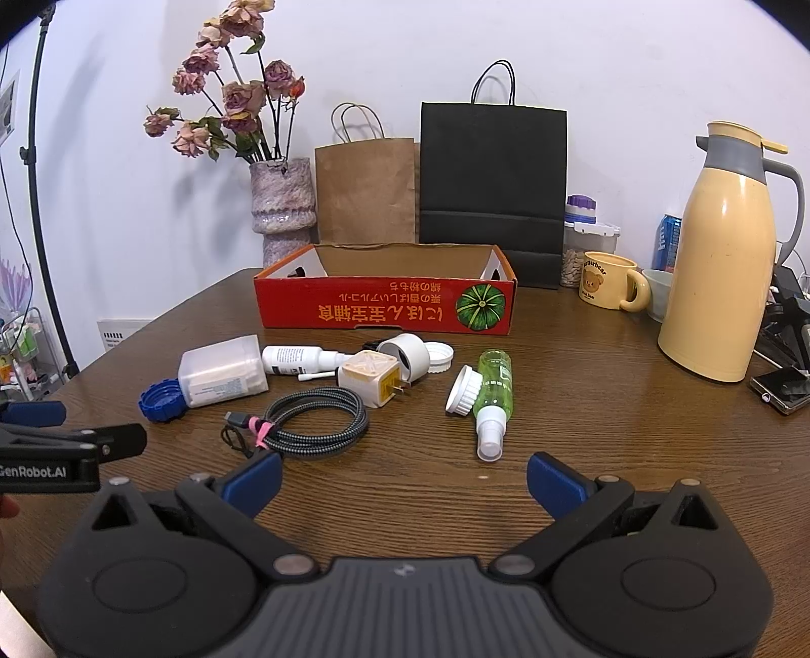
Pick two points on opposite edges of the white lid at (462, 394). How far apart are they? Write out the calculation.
True size ≈ 3.7 cm
Opposite edges: (455, 412), (474, 370)
Apparent size = sqrt((474 - 455)^2 + (412 - 370)^2) = 46 px
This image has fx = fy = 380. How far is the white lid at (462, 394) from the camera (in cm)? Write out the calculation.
Depth = focal length * true size / apparent size = 380 * 3.7 / 46 = 30.6 cm
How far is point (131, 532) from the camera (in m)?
0.05
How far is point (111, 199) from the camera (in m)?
0.81
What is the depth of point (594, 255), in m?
0.58
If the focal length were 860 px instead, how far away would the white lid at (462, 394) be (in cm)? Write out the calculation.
Depth = focal length * true size / apparent size = 860 * 3.7 / 46 = 69.2 cm
